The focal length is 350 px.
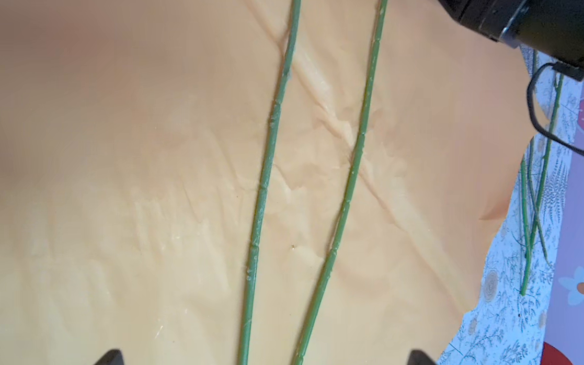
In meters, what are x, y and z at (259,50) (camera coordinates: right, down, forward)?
(-0.021, -0.075, 0.210)

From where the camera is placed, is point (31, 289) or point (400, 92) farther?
point (400, 92)

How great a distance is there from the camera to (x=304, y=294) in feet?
0.841

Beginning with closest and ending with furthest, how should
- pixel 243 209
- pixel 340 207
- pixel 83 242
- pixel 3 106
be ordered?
pixel 3 106 < pixel 83 242 < pixel 243 209 < pixel 340 207

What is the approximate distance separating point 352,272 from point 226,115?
0.526 feet

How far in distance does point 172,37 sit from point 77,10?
44mm

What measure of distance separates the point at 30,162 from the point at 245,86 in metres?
0.115

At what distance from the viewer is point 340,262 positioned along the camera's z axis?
0.278 metres

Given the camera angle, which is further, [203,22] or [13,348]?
[203,22]

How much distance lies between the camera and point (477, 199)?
40.9 cm

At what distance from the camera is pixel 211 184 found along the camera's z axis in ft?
0.656

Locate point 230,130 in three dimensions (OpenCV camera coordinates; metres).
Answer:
(-0.037, -0.029, 0.204)

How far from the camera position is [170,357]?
19.7 centimetres

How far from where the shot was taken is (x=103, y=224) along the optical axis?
0.166 meters

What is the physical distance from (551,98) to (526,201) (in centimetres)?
15.0

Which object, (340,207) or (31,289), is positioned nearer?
(31,289)

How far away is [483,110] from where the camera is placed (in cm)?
39.9

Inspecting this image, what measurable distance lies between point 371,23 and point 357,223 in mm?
147

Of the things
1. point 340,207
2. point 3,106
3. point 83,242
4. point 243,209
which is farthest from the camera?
point 340,207

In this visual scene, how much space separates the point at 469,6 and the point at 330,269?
18.3 cm

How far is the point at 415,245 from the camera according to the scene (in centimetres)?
34.1

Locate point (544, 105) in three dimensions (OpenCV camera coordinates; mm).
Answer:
(355, -103, 518)

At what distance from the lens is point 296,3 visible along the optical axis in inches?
8.71
